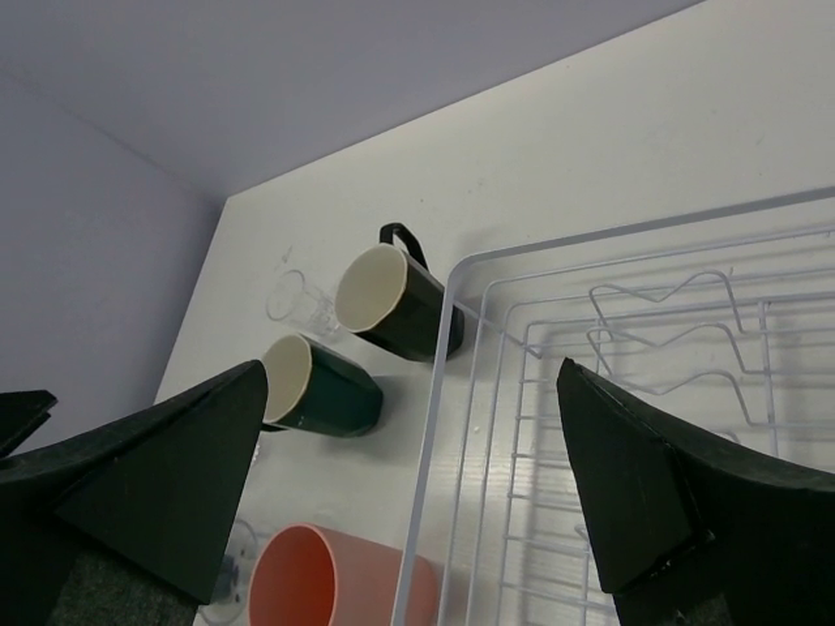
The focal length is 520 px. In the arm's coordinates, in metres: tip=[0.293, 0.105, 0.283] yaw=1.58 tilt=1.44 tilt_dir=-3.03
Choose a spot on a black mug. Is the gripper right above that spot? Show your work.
Black mug: at (389, 299)
Spot straight below the gripper: (668, 507)
Error right in the picture ≈ -0.153 m
Error up in the picture ≈ 0.159 m
Picture right, in the arm's axes = (cos(yaw), sin(yaw)) = (cos(1.58), sin(1.58)) = (-0.009, 1.000)
Picture up, in the arm's axes = (-sin(yaw), cos(yaw)) = (-1.000, -0.009)
Move = error right · picture right + error up · picture up = -0.153 · (-0.009, 1.000) + 0.159 · (-1.000, -0.009) = (-0.158, -0.154) m
New position = tip + move = (0.293, 0.105) + (-0.158, -0.154) = (0.135, -0.049) m
Distance to move = √((-0.158)² + (-0.154)²) = 0.221 m
Lined up (within 0.02 m)? 0.221 ≥ 0.02, so no
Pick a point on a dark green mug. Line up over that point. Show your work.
Dark green mug: at (322, 394)
Spot straight below the gripper: (668, 507)
Error right in the picture ≈ -0.243 m
Error up in the picture ≈ 0.104 m
Picture right, in the arm's axes = (cos(yaw), sin(yaw)) = (cos(1.58), sin(1.58)) = (-0.009, 1.000)
Picture up, in the arm's axes = (-sin(yaw), cos(yaw)) = (-1.000, -0.009)
Move = error right · picture right + error up · picture up = -0.243 · (-0.009, 1.000) + 0.104 · (-1.000, -0.009) = (-0.102, -0.244) m
New position = tip + move = (0.293, 0.105) + (-0.102, -0.244) = (0.191, -0.139) m
Distance to move = √((-0.102)² + (-0.244)²) = 0.264 m
Lined up before the move (within 0.02 m)? 0.264 ≥ 0.02, so no
